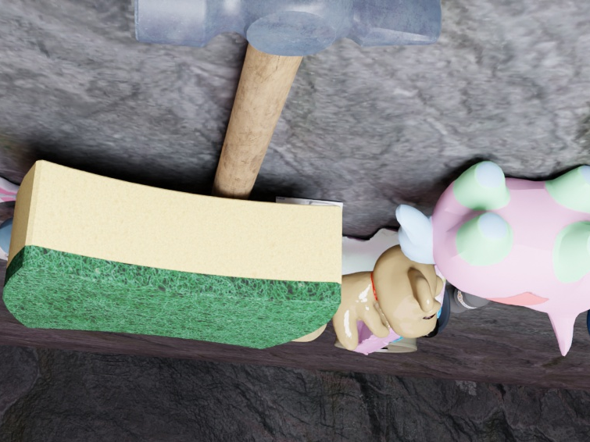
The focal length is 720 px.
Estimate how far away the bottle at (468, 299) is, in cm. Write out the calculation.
Endpoints: (447, 286), (489, 303)
Physical size ≈ 5.8 cm
Apparent size = √((489 - 447)² + (303 - 286)²) = 45 px
Depth = focal length · physical size / apparent size = 720 · 5.8 / 45 = 92.8 cm
